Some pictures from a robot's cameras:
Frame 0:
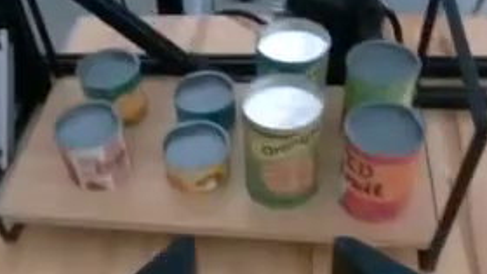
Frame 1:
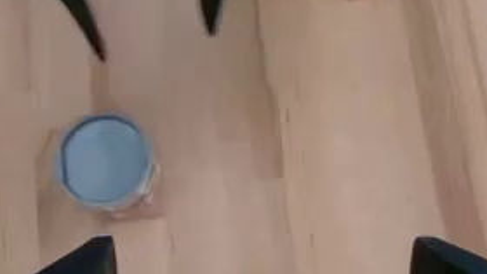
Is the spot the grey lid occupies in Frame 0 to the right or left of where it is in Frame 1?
Right.
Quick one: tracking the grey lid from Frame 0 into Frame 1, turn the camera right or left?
Left.
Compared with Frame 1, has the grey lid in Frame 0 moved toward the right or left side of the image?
Right.
